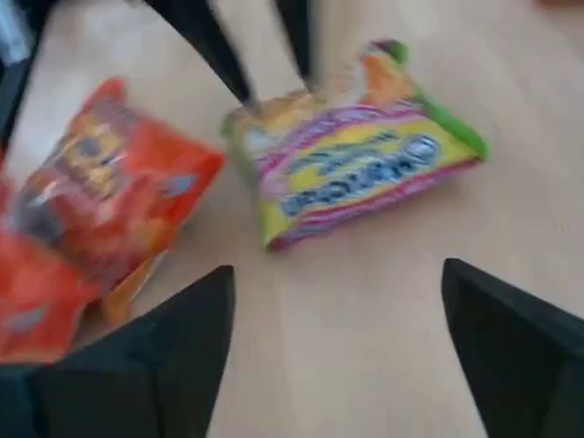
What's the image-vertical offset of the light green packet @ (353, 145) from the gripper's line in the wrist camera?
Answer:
In the end effector frame, the vertical misalignment between the approach axis and the light green packet @ (353, 145) is 1.4 centimeters up.
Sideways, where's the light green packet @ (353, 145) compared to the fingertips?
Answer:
Compared with the fingertips, the light green packet @ (353, 145) sits off to the side by 2.3 centimeters to the right.
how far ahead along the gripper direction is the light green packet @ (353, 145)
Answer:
Along where the gripper points, the separation between its tips and the light green packet @ (353, 145) is 14.0 centimeters.
